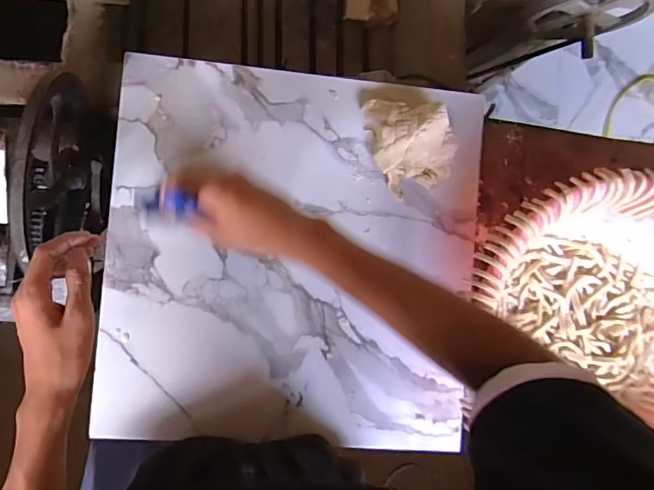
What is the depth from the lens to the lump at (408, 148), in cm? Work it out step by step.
Edges: (401, 101), (401, 198)
Actual size parallel to the image plane ≈ 13.0 cm
Size in the image = 198 − 101 = 97 px
Focal length ≈ 460 px
Distance = focal length × actual size / size in the image = 460 × 13.0 / 97 = 61.6 cm
